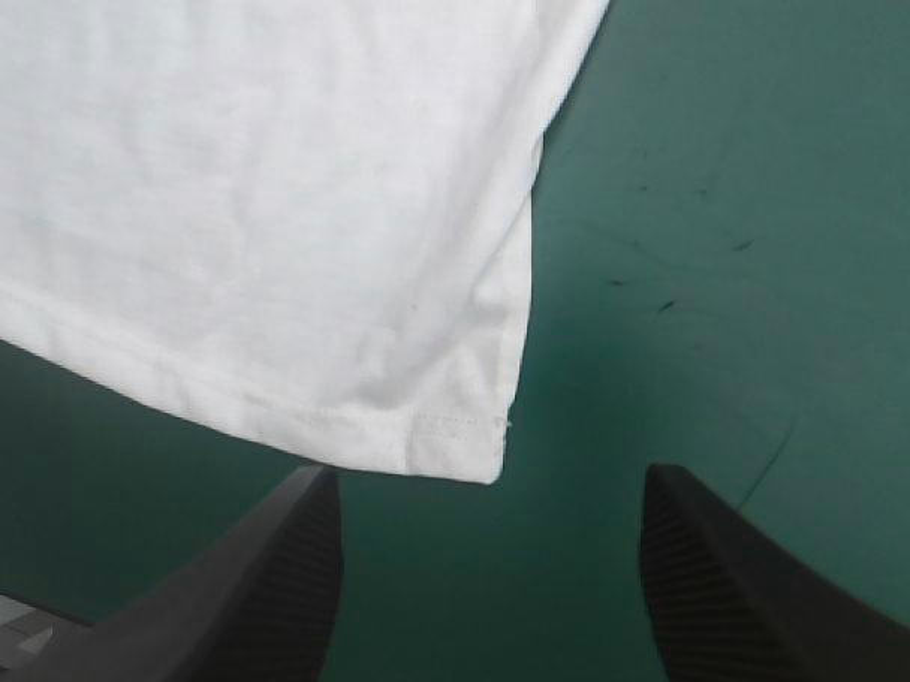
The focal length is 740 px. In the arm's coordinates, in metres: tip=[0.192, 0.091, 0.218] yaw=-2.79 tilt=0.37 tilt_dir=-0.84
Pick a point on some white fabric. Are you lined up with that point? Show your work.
White fabric: pixel (264, 198)
Spot straight below the gripper: (534, 408)
Offset right in the image ≈ -0.099 m
Offset up in the image ≈ 0.073 m
Image right, in the arm's axes = (cos(yaw), sin(yaw)) = (cos(-2.79), sin(-2.79)) = (-0.939, -0.344)
Image up, in the arm's axes = (-sin(yaw), cos(yaw)) = (0.344, -0.939)
Move = offset right × image right + offset up × image up = -0.099 × (-0.939, -0.344) + 0.073 × (0.344, -0.939) = (0.118, -0.034) m
New position = tip + move = (0.192, 0.091) + (0.118, -0.034) = (0.310, 0.057) m
Length of the move = √(0.118² + (-0.034)²) = 0.123 m
Lined up (within 0.02 m)? 0.123 ≥ 0.02, so no
